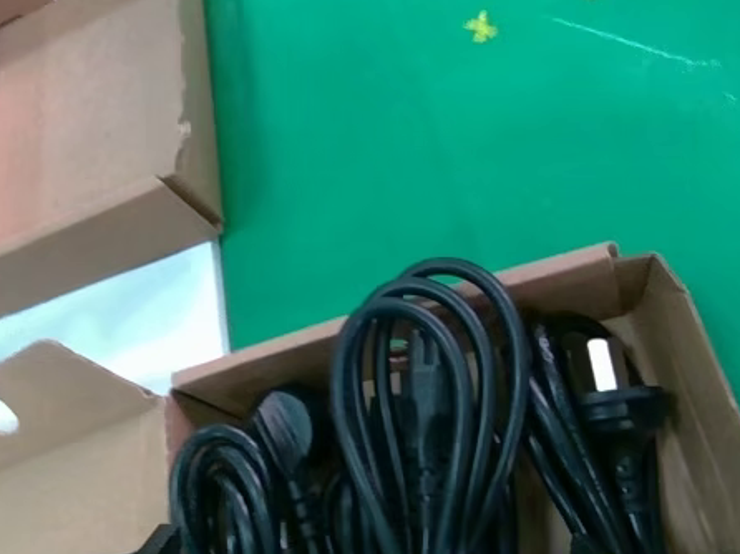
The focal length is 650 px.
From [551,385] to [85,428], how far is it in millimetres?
187

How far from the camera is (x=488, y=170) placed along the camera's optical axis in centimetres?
29.0

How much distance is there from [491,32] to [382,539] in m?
0.237

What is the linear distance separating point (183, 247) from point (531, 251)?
6.48 inches

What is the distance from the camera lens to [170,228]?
0.989 ft

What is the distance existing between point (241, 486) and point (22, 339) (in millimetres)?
173

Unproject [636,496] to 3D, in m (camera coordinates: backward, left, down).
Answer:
(-0.200, -0.082, 0.068)

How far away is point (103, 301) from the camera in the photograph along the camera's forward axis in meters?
0.322

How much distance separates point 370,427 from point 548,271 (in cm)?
7.6

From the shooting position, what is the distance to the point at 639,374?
8.99 inches

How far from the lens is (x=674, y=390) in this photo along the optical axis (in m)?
0.215

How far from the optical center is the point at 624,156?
0.891ft

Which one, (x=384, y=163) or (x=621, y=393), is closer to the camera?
(x=621, y=393)

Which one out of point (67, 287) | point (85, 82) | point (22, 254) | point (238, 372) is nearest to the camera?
point (238, 372)

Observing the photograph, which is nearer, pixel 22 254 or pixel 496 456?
pixel 496 456

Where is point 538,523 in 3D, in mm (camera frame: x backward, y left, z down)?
(-225, -59, 86)

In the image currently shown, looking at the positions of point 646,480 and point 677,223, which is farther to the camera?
point 677,223

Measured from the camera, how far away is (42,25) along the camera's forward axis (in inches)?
16.74

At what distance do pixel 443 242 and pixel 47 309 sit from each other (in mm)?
207

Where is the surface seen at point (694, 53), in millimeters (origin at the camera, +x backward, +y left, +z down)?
(-279, -135, -93)

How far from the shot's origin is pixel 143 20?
0.393 m

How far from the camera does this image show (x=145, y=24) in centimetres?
39.1

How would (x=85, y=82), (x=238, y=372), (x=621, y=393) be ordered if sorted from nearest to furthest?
(x=621, y=393) < (x=238, y=372) < (x=85, y=82)
